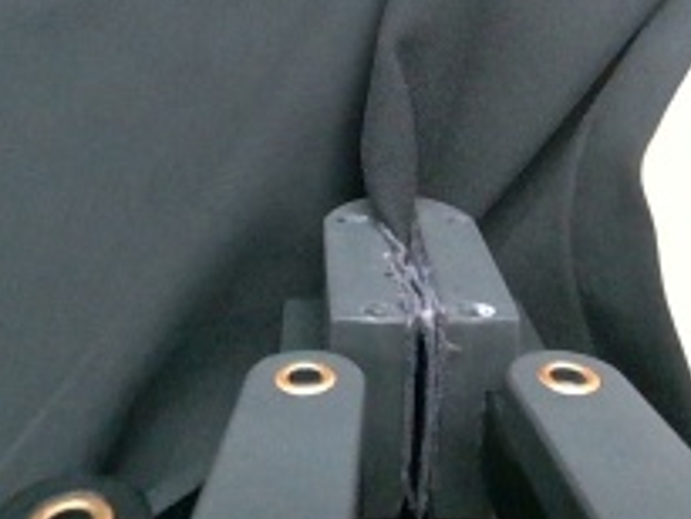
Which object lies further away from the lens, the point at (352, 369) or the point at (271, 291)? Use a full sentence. For the point at (352, 369) versus the point at (271, 291), the deeper object is the point at (271, 291).
